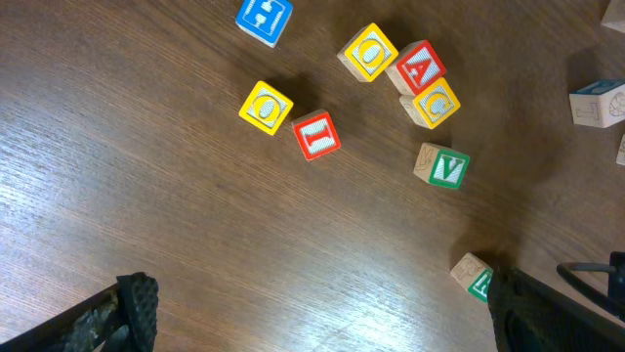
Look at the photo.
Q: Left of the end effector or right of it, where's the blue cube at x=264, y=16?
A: Left, as far as I can tell.
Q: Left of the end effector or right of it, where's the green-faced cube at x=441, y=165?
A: Right, as far as I can tell.
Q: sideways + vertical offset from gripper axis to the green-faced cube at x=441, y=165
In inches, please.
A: You'd move 4.2 inches right and 1.4 inches down.
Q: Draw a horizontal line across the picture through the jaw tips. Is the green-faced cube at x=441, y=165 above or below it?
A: In the picture, the green-faced cube at x=441, y=165 is above the jaw tips.
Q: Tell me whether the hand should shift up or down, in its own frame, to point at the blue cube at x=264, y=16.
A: Move up.
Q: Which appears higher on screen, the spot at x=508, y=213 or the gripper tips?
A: In the frame, the spot at x=508, y=213 appears higher than the gripper tips.
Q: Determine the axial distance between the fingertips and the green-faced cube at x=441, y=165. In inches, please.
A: That'd be 6.7 inches.
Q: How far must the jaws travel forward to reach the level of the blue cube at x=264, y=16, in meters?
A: 0.172 meters or so.
